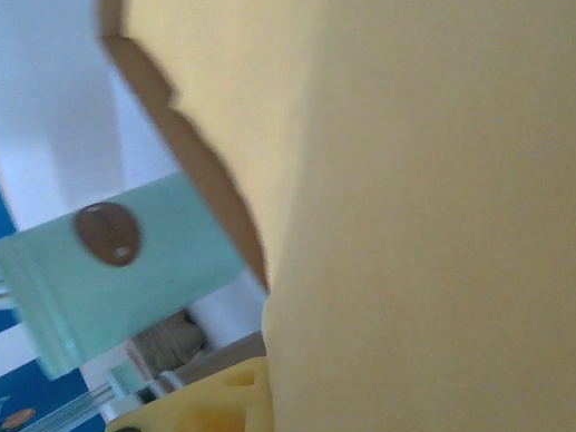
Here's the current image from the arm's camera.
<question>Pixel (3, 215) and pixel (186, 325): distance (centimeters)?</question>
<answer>Roughly 25cm</answer>
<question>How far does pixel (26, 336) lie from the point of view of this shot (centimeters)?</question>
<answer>Roughly 68cm</answer>
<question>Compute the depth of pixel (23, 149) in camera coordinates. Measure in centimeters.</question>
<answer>Roughly 46cm</answer>
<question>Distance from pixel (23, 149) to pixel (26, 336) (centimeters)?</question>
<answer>Roughly 37cm</answer>
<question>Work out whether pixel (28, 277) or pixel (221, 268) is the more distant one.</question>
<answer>Pixel (221, 268)</answer>
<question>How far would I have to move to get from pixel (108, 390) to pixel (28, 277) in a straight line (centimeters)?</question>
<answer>Roughly 84cm</answer>
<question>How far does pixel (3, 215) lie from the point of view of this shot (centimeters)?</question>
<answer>Roughly 50cm</answer>
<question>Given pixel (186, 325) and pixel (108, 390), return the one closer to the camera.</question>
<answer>Pixel (186, 325)</answer>
